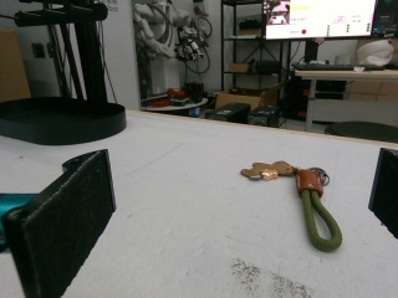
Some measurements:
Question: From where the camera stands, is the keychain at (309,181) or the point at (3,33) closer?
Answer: It's the keychain at (309,181).

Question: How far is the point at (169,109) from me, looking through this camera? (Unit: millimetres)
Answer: Roughly 3000 mm from the viewpoint.

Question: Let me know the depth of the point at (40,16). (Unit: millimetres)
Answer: It's about 486 mm away.

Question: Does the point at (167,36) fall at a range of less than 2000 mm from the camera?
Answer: No

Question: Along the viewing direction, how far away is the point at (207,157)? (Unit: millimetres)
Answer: It's roughly 337 mm from the lens.

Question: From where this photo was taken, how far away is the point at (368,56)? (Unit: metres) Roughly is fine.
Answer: Looks like 1.44 m.

